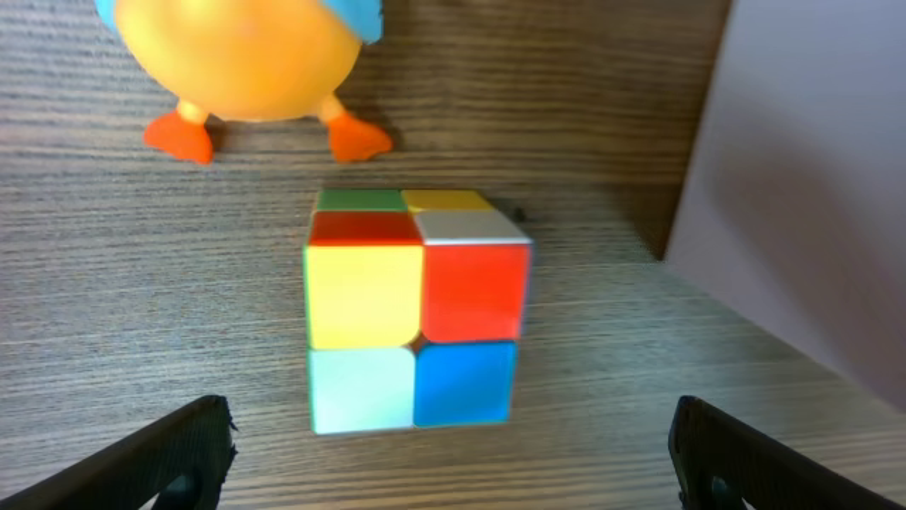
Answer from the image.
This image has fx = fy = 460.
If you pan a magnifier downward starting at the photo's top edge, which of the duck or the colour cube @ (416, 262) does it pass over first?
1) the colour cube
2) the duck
2
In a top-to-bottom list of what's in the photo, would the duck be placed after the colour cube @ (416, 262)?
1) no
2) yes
1
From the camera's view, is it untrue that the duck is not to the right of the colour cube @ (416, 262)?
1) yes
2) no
2
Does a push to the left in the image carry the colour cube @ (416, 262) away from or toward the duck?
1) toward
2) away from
1
